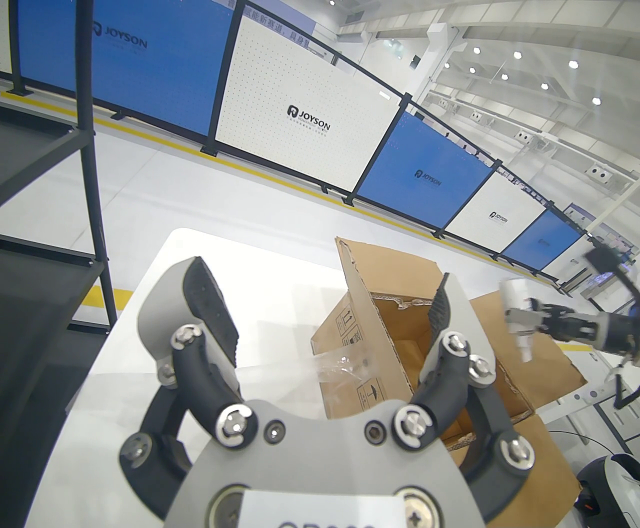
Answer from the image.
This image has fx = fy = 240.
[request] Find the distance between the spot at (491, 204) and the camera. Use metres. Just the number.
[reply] 2.875
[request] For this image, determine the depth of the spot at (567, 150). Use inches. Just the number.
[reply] 162.9
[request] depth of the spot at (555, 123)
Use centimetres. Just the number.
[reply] 440.1
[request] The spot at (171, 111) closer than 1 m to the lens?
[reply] No
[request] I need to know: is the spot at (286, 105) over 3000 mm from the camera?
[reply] No
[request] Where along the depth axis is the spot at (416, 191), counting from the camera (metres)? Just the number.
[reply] 2.677
